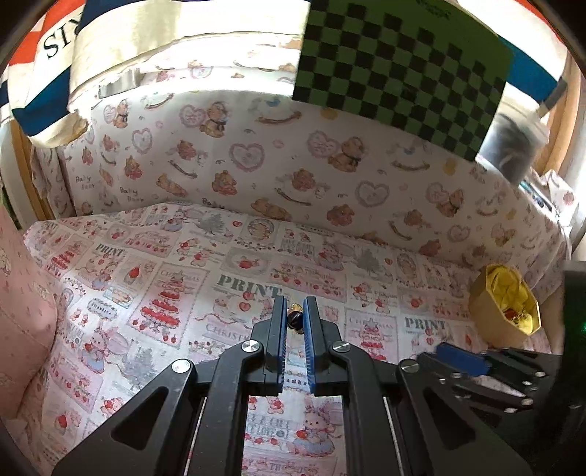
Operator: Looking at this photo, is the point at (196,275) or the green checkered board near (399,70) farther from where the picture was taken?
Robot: point at (196,275)
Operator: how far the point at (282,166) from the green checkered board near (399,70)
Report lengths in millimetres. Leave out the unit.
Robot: 141
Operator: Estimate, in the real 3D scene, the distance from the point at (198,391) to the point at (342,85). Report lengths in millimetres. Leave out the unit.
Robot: 196
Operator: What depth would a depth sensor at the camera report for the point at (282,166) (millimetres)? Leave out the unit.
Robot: 211
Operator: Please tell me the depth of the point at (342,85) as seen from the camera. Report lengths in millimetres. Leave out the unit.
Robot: 133
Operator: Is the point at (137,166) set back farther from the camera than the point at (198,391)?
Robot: Yes.
